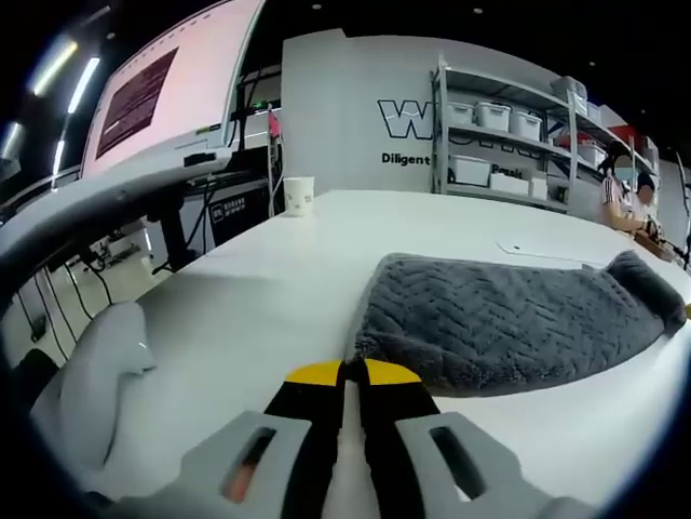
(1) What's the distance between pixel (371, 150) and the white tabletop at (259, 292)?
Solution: 98.4 inches
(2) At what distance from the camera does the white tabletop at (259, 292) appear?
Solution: 8.3 inches
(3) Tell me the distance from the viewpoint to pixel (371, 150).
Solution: 92.7 inches
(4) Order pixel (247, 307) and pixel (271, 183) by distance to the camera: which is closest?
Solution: Pixel (247, 307)
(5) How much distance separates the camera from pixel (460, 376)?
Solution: 4.0 inches
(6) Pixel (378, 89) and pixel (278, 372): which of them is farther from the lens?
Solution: Pixel (378, 89)
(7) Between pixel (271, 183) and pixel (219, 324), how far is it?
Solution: 99.9 inches
